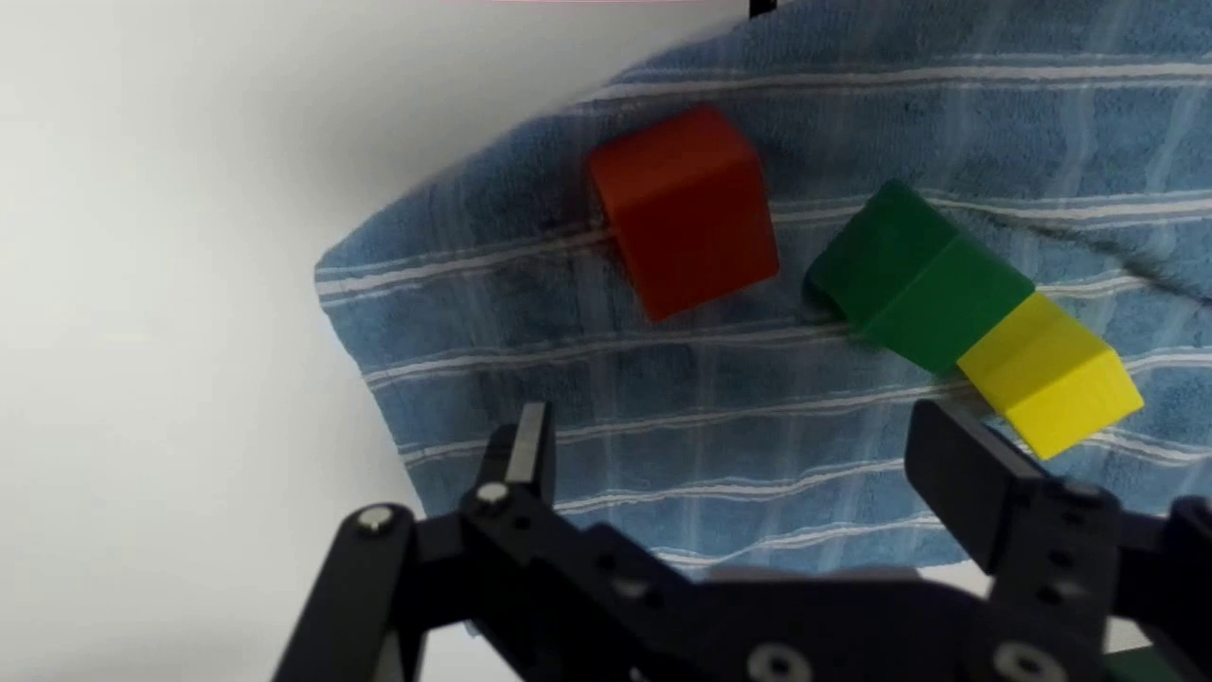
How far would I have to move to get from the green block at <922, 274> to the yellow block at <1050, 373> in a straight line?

10.3 centimetres

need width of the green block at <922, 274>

6.9 centimetres

